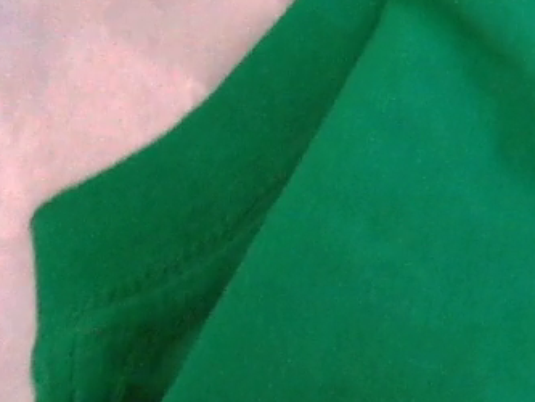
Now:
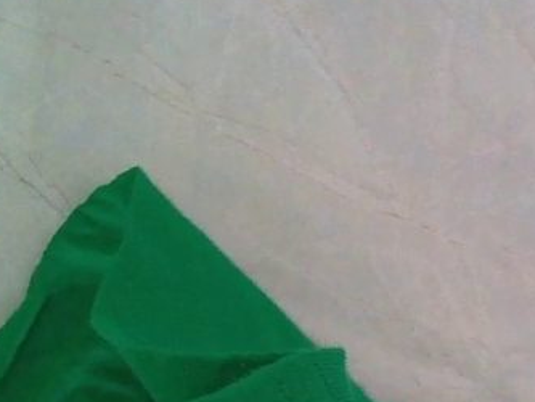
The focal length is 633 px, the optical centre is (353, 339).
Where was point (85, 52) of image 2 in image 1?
out of view
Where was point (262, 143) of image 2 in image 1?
out of view
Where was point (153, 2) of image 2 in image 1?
out of view
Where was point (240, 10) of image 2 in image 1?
out of view
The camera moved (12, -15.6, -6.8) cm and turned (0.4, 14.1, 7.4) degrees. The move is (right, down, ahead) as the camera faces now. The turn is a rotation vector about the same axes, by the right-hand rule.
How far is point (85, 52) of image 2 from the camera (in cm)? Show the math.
In image 1: out of view, so can't triangulate
Depth ~ 20.3 cm
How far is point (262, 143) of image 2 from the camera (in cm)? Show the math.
In image 1: out of view, so can't triangulate
Depth ~ 23.1 cm
